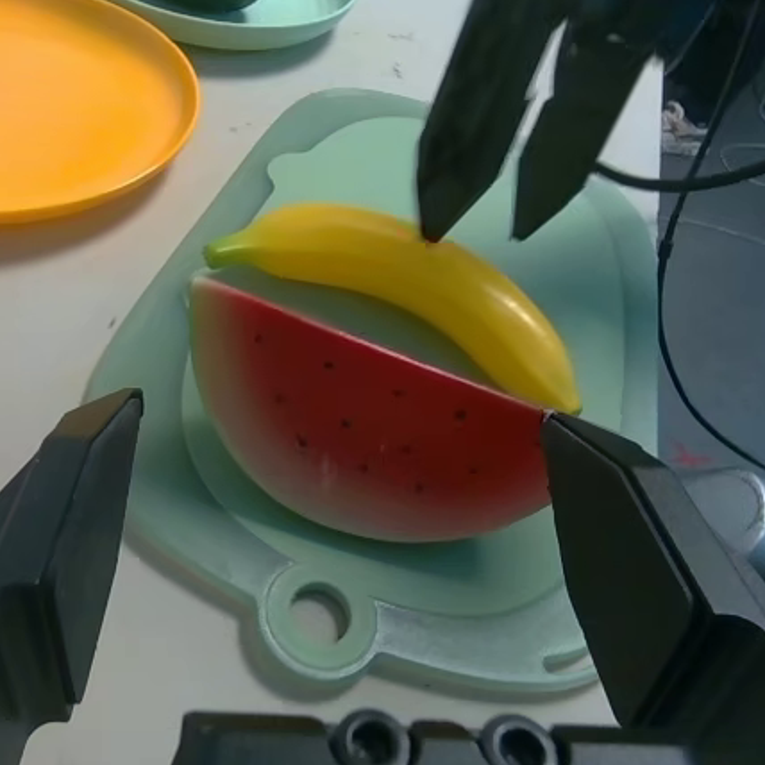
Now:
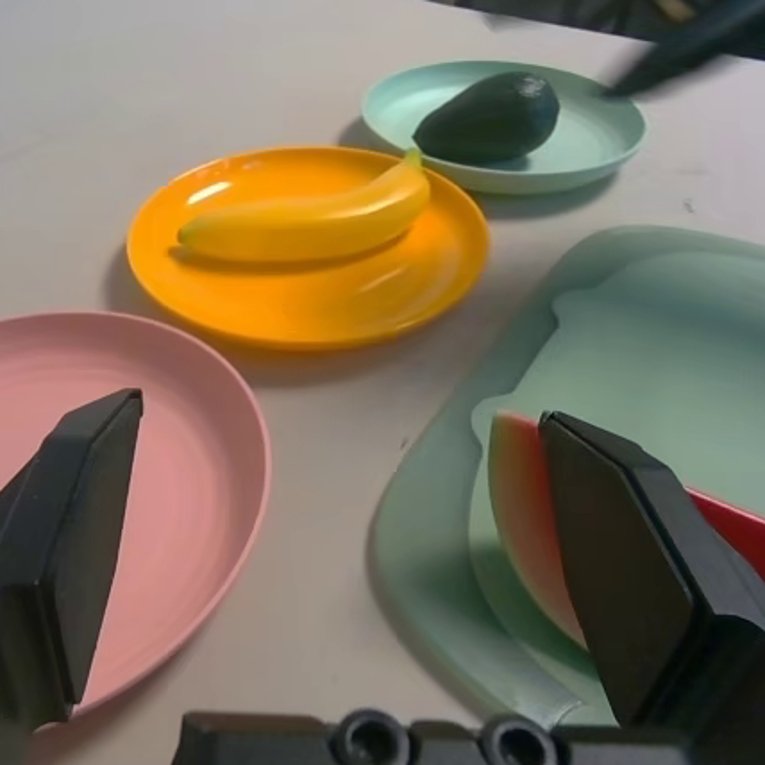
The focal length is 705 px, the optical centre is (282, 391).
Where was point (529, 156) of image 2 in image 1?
[246, 10]
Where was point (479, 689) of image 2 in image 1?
[196, 567]
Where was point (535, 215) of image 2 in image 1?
[251, 73]
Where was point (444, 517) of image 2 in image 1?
[156, 397]
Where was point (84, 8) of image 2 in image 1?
out of view
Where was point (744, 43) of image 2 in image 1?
out of view
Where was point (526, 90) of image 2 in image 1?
out of view
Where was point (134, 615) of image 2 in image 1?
out of view
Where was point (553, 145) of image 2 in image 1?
out of view
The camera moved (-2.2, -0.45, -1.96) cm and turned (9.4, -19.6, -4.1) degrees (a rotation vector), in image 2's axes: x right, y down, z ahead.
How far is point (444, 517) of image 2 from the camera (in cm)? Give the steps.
Same point in image 1: (156, 397)
Lens distortion: small
Without the rotation = (156, 397) rotated by (-9.4, 19.6, 4.1) degrees = (395, 514)
Shift in x = 395 - 444 = -49 px
Pixels from centre = 395 - 282 = 113 px
Depth = (focal length * move right - pixels from centre * move ahead) / shift = (705 * (-2.2) - 113 * (-1.96)) / (-49) = (-1551 - (-221.48)) / (-49) = -1329.52 / (-49) = 27.1 cm
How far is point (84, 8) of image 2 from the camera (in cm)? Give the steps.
Same point in image 1: out of view, so can't triangulate
Estimated depth: about 75.6 cm
